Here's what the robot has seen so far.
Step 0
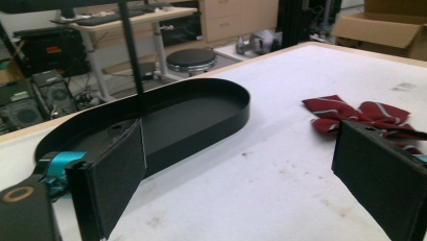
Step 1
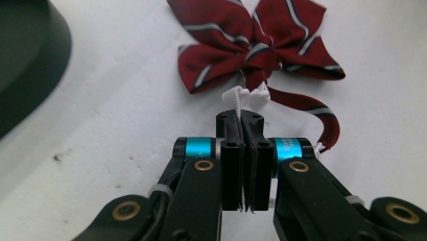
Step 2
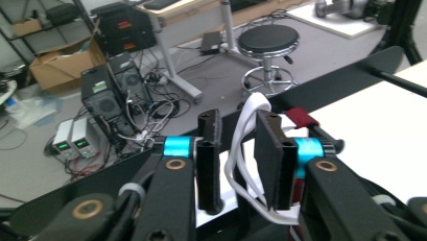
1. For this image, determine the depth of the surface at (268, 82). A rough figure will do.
137 cm
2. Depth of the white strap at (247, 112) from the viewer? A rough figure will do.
11 cm
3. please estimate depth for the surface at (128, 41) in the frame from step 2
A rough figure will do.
254 cm
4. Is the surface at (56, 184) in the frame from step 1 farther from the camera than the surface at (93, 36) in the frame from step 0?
no
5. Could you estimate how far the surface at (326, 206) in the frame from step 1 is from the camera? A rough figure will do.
5 cm
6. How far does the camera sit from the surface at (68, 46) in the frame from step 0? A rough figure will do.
243 cm
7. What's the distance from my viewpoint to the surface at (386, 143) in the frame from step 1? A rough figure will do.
17 cm
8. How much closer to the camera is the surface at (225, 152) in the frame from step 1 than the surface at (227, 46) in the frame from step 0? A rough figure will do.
296 cm
